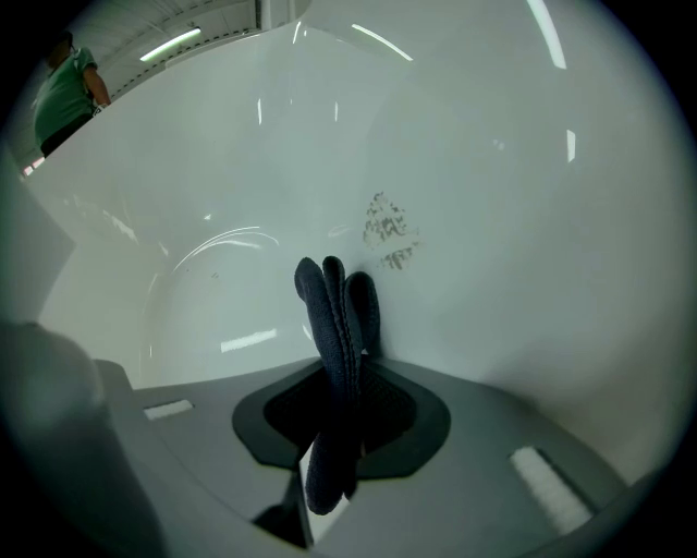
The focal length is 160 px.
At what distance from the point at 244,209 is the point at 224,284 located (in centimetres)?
19.4

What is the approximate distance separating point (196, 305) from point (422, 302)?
0.443m

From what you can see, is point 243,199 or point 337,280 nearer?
point 337,280

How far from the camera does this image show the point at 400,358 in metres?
0.097

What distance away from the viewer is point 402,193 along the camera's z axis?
0.065 metres

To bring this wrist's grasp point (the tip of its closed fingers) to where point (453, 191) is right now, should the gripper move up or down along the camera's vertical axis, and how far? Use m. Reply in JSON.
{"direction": "up", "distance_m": 0.081}

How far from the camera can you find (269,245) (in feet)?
1.149

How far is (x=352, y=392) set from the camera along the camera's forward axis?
8.6 cm

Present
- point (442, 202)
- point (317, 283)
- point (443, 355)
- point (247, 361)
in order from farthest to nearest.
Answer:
point (247, 361)
point (317, 283)
point (443, 355)
point (442, 202)

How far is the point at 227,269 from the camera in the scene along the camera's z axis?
334mm

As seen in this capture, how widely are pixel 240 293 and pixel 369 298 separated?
12.26 inches

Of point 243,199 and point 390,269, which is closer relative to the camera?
point 390,269

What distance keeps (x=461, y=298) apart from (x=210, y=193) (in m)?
0.534

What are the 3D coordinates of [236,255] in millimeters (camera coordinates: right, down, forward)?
(-266, -51, 351)

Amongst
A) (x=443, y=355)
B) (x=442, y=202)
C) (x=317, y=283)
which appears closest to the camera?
(x=442, y=202)

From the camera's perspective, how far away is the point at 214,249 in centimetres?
36.5

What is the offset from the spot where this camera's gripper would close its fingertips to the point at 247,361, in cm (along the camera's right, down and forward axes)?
(-16.5, 9.3, 13.4)

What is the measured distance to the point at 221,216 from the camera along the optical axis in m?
0.364

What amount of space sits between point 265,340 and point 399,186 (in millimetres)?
294

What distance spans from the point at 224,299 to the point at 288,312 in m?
0.157

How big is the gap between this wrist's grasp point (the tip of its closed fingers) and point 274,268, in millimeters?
269

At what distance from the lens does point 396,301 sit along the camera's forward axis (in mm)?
88

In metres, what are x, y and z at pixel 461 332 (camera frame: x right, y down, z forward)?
(0.040, 0.020, 0.049)

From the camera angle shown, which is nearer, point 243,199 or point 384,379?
point 384,379

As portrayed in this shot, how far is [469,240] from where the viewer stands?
0.139ft

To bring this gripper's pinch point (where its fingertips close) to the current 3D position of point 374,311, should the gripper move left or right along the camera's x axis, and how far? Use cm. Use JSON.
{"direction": "right", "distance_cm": 2.4}

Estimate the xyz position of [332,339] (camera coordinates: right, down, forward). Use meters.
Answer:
(-0.008, 0.036, 0.090)
